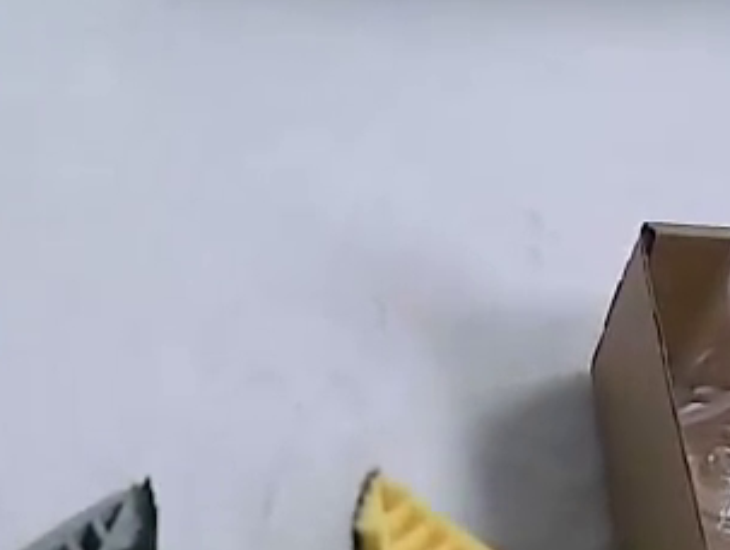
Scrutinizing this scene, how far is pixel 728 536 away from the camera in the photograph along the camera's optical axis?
271 millimetres

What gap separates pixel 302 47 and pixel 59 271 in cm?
14.0

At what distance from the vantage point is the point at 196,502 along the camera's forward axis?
0.847ft

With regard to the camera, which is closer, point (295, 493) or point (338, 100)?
point (295, 493)

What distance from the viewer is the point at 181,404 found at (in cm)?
27.9

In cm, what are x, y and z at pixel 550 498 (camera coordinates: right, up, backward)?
(4.5, -5.4, -27.2)

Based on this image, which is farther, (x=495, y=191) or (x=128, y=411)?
(x=495, y=191)

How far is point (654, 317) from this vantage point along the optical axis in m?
0.25

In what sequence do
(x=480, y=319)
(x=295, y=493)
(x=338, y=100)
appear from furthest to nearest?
(x=338, y=100), (x=480, y=319), (x=295, y=493)

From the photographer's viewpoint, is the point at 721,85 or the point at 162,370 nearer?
the point at 162,370

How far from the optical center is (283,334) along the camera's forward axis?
30.0cm

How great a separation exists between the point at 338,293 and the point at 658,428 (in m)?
0.10

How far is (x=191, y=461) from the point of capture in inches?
10.49

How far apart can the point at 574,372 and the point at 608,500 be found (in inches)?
1.59

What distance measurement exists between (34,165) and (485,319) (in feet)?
0.49

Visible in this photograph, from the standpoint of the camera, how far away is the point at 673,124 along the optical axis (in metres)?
0.39

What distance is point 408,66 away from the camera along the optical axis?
0.40m

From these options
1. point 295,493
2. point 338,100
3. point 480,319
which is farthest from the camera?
point 338,100

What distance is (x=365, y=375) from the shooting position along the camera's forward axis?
0.961 ft

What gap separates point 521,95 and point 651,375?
0.17m

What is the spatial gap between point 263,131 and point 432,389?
0.12m

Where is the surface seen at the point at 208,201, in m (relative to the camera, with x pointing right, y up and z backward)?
(-0.049, 0.023, -0.336)

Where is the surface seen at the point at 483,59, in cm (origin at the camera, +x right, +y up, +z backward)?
(4.2, 7.9, -40.5)
